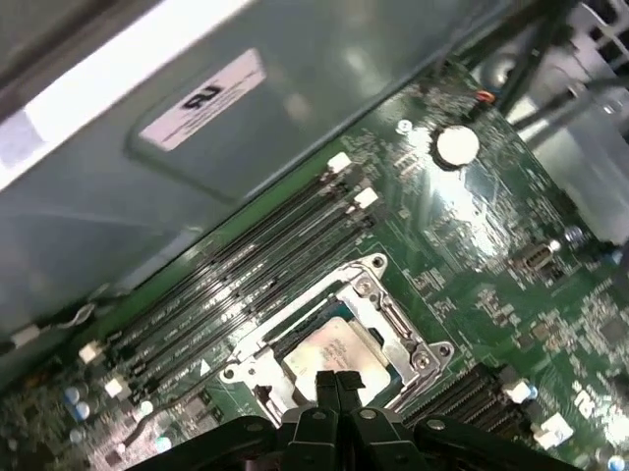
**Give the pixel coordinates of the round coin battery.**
(457, 143)

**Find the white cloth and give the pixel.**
No white cloth in view, so I can't say.

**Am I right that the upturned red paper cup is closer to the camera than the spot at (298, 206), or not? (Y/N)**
This image doesn't seem to have an upturned red paper cup in it.

